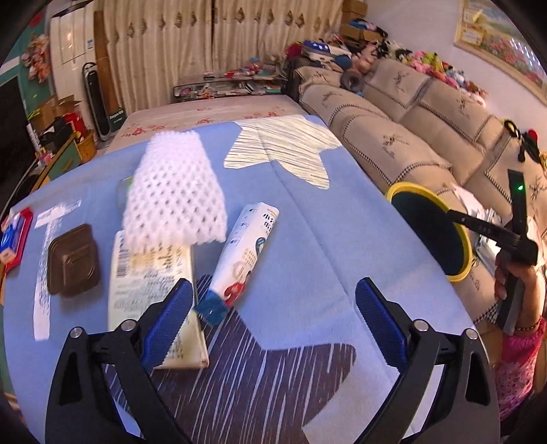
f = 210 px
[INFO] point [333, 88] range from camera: 150.1 centimetres
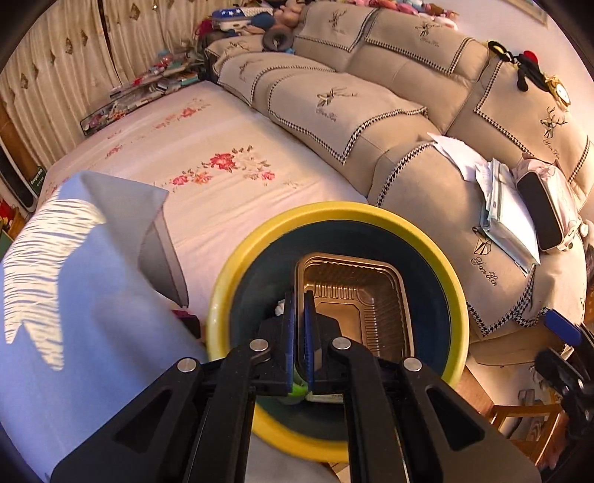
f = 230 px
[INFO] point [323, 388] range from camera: 6.2 centimetres
